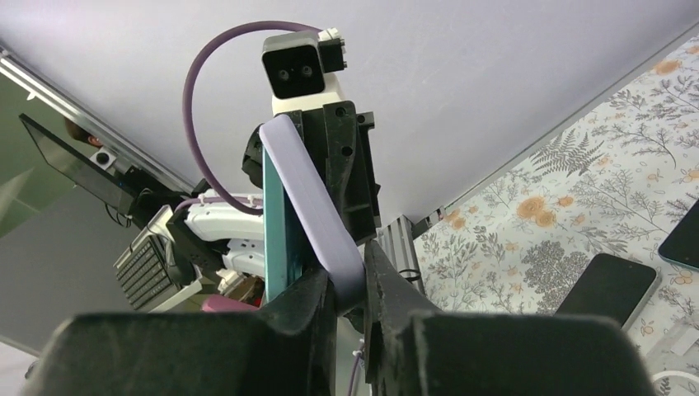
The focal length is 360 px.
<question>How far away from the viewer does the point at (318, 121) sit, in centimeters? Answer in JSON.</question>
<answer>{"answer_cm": 26.4}</answer>
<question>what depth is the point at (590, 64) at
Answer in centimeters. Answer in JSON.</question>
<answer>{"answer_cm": 67.3}</answer>
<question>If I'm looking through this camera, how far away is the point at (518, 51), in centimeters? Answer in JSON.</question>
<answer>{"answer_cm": 66.2}</answer>
